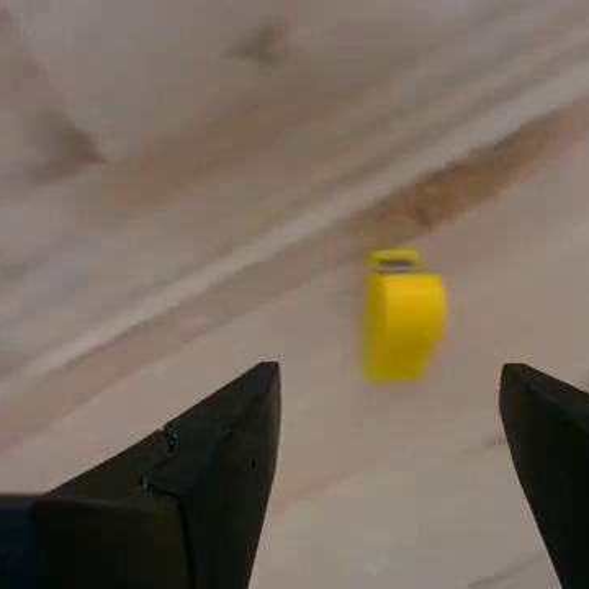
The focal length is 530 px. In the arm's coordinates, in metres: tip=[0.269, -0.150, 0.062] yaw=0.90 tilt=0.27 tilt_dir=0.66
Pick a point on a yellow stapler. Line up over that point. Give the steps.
Yellow stapler: at (404, 288)
Where the gripper would land: (321, 284)
Offset right in the image: about 0.018 m
Offset up in the image: about 0.006 m
Image right, in the arm's axes = (cos(yaw), sin(yaw)) = (cos(0.90), sin(0.90)) = (0.622, 0.783)
Image up, in the arm's axes = (-sin(yaw), cos(yaw)) = (-0.783, 0.622)
Move = offset right * image right + offset up * image up = 0.018 * (0.622, 0.783) + 0.006 * (-0.783, 0.622) = (0.006, 0.018) m
New position = tip + move = (0.269, -0.150) + (0.006, 0.018) = (0.275, -0.132) m
Distance to move = sqrt(0.006^2 + 0.018^2) = 0.019 m
Lined up before the move (within 0.02 m)? 0.019 < 0.02, so yes
